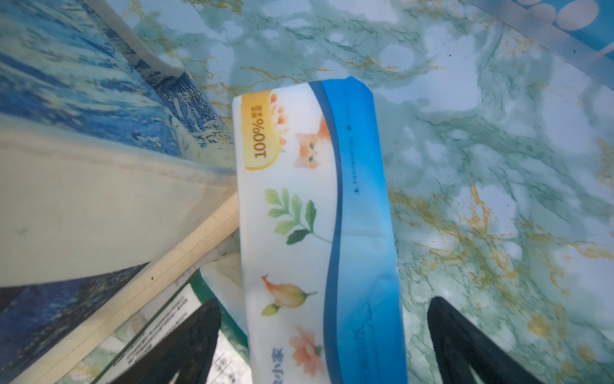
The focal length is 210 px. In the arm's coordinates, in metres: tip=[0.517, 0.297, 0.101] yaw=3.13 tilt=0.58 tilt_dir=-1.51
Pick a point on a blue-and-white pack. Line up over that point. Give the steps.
Blue-and-white pack: at (315, 216)
Where the gripper would land: (320, 310)
Gap right in the picture ≈ -0.001 m
Gap up in the picture ≈ 0.039 m
Picture right, in the arm's axes = (cos(yaw), sin(yaw)) = (cos(3.13), sin(3.13)) = (-1.000, 0.012)
Picture up, in the arm's axes = (-sin(yaw), cos(yaw)) = (-0.012, -1.000)
Move = gap right * picture right + gap up * picture up = -0.001 * (-1.000, 0.012) + 0.039 * (-0.012, -1.000) = (0.001, -0.039) m
New position = tip + move = (0.517, 0.297) + (0.001, -0.039) = (0.518, 0.258) m
Distance to move = sqrt(0.001^2 + (-0.039)^2) = 0.039 m
Already lined up (within 0.02 m)? 0.039 >= 0.02, so no
